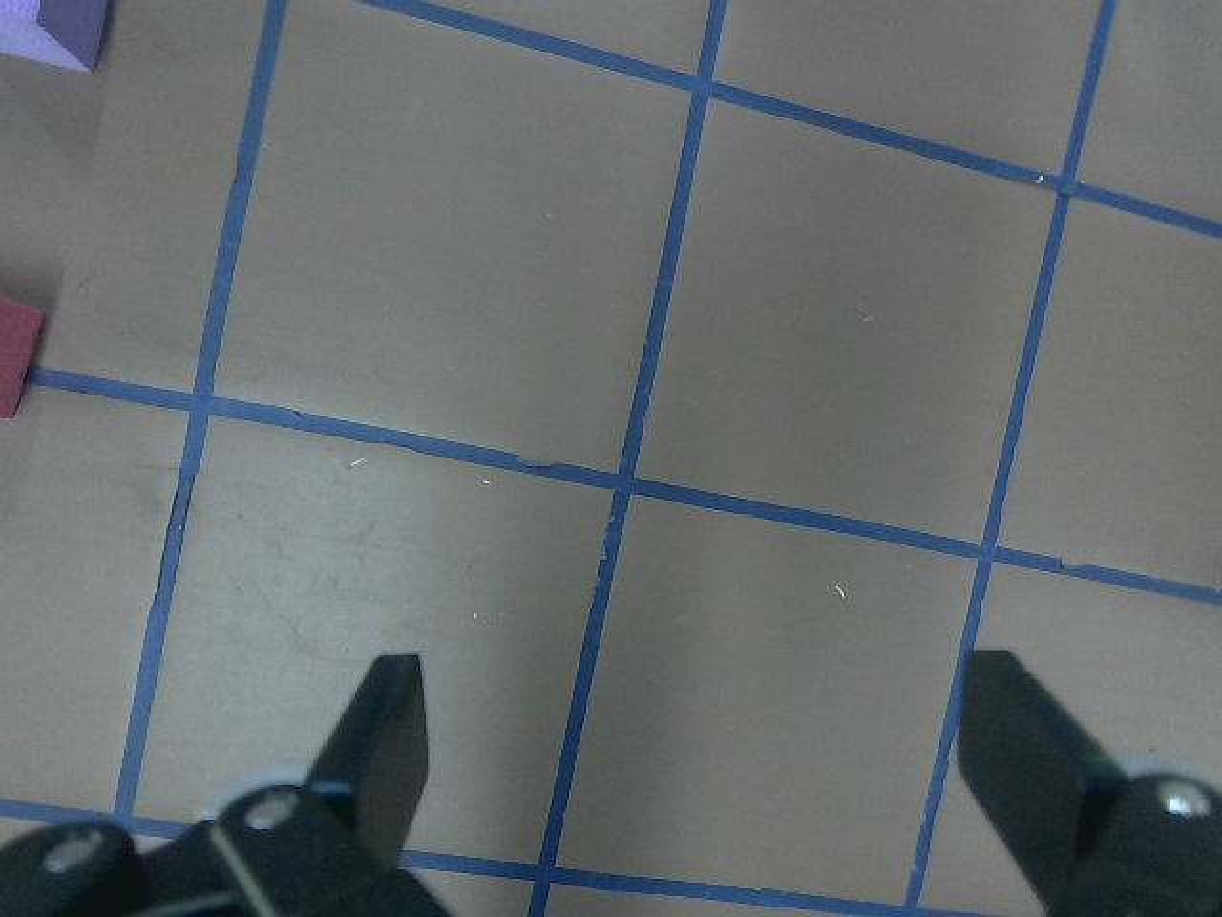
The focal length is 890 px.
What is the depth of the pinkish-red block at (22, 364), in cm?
48.2
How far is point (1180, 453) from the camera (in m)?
0.585
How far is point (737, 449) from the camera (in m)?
0.535
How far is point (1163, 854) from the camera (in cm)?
8.9
